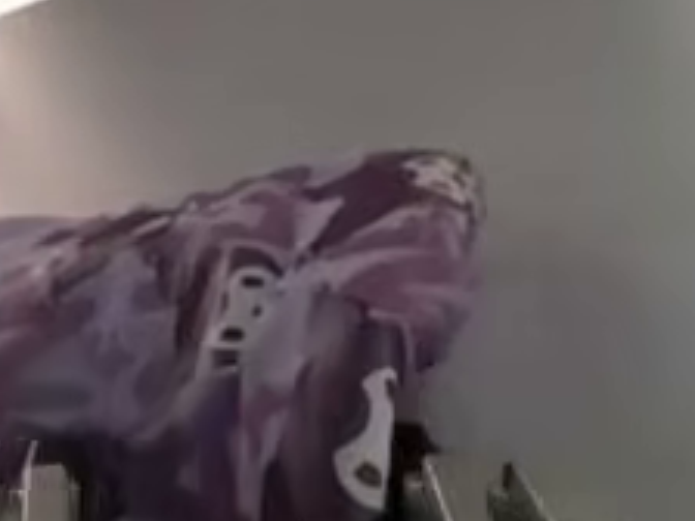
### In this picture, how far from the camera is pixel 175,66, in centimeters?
Approximately 47.0 cm

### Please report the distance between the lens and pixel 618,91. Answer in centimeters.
Approximately 31.2 cm

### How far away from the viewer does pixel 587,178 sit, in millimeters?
Approximately 288 mm

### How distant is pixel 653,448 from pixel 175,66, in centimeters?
Approximately 31.7 cm

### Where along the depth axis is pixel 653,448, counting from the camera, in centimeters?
Approximately 21.6 cm

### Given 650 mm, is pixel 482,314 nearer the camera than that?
Yes

